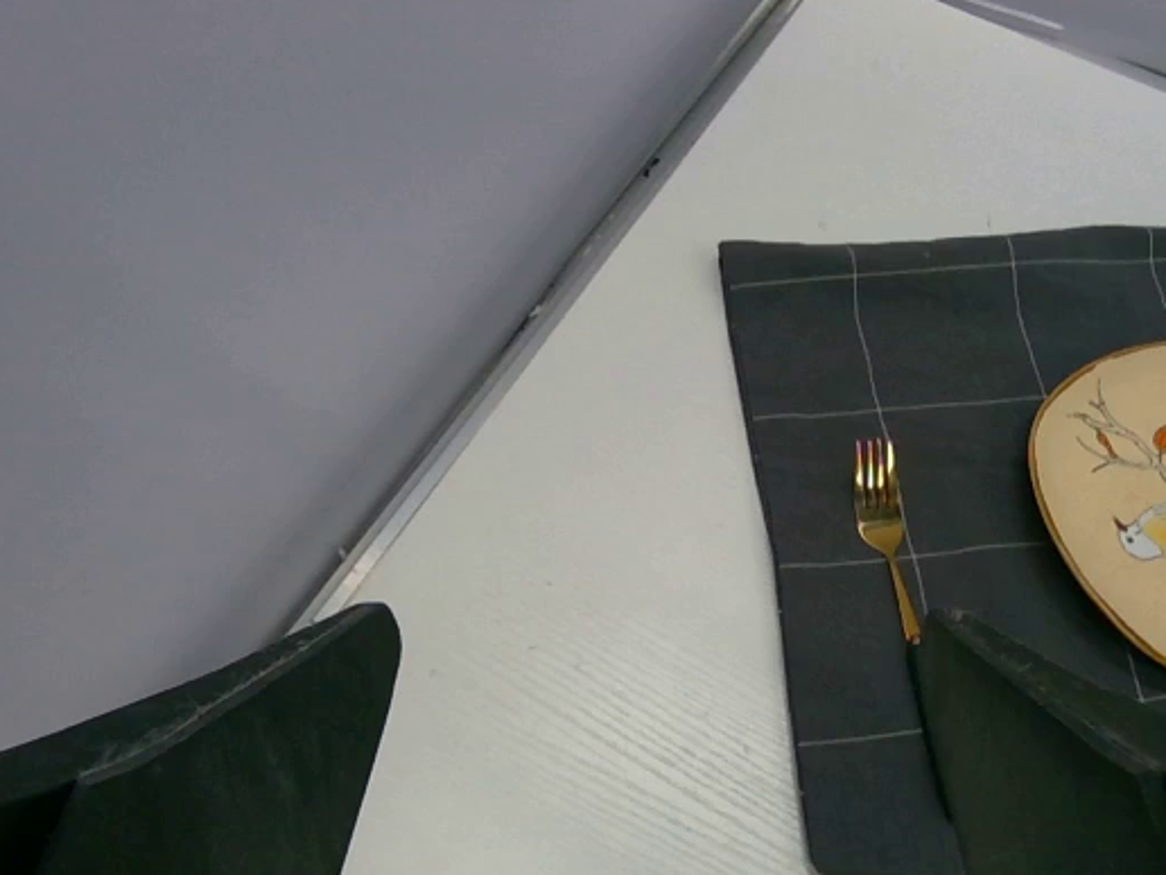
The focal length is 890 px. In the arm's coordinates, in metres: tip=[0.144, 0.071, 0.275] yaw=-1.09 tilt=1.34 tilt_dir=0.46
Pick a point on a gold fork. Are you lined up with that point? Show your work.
Gold fork: pixel (877, 487)
Where the gripper would land if lowered straight down: (640, 828)
Gap right in the image ≈ 0.119 m
Gap up in the image ≈ 0.172 m
Image right, in the arm's axes = (cos(yaw), sin(yaw)) = (cos(-1.09), sin(-1.09)) = (0.462, -0.887)
Image up, in the arm's axes = (-sin(yaw), cos(yaw)) = (0.887, 0.462)
Move = gap right · image right + gap up · image up = 0.119 · (0.462, -0.887) + 0.172 · (0.887, 0.462) = (0.208, -0.026) m
Target = tip + move = (0.144, 0.071) + (0.208, -0.026) = (0.352, 0.045) m
Distance to move = √(0.208² + (-0.026)²) = 0.210 m
Lined up (within 0.02 m)? 0.210 ≥ 0.02, so no
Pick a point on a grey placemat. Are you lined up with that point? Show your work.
Grey placemat: pixel (934, 344)
Where the gripper would land if lowered straight down: (640, 828)
Gap right in the image ≈ 0.161 m
Gap up in the image ≈ 0.266 m
Image right, in the arm's axes = (cos(yaw), sin(yaw)) = (cos(-1.09), sin(-1.09)) = (0.462, -0.887)
Image up, in the arm's axes = (-sin(yaw), cos(yaw)) = (0.887, 0.462)
Move = gap right · image right + gap up · image up = 0.161 · (0.462, -0.887) + 0.266 · (0.887, 0.462) = (0.310, -0.020) m
Target = tip + move = (0.144, 0.071) + (0.310, -0.020) = (0.454, 0.051) m
Distance to move = √(0.310² + (-0.020)²) = 0.311 m
Lined up (within 0.02 m)? 0.311 ≥ 0.02, so no
